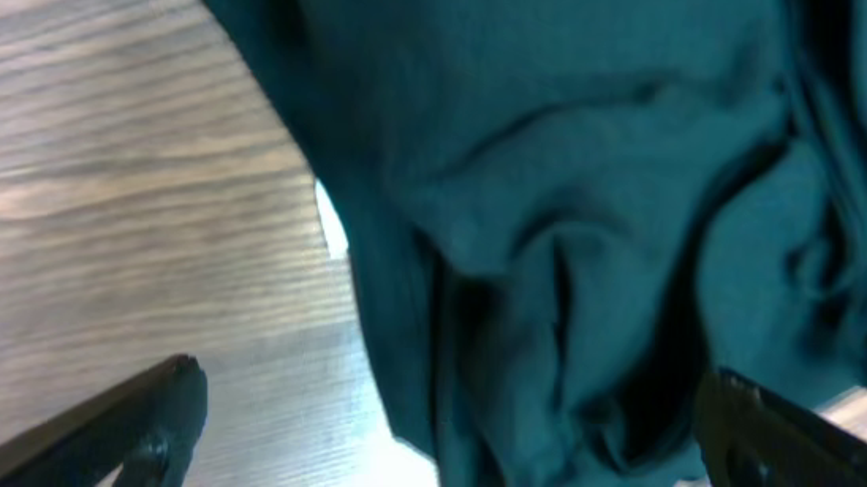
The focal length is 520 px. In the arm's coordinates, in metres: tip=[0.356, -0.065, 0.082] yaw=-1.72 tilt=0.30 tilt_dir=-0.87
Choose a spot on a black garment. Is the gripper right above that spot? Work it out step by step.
Black garment: pixel (619, 114)
Spot straight below the gripper: (402, 246)
Offset right in the image ≈ 0.067 m
Offset up in the image ≈ 0.045 m
Image right, in the arm's axes = (cos(yaw), sin(yaw)) = (cos(-1.72), sin(-1.72)) = (-0.149, -0.989)
Image up, in the arm's axes = (-sin(yaw), cos(yaw)) = (0.989, -0.149)
Move = offset right · image right + offset up · image up = 0.067 · (-0.149, -0.989) + 0.045 · (0.989, -0.149) = (0.035, -0.073) m
Target = tip + move = (0.356, -0.065) + (0.035, -0.073) = (0.391, -0.138) m
Distance to move = √(0.035² + (-0.073)²) = 0.081 m
Lined up (within 0.02 m)? 0.081 ≥ 0.02, so no
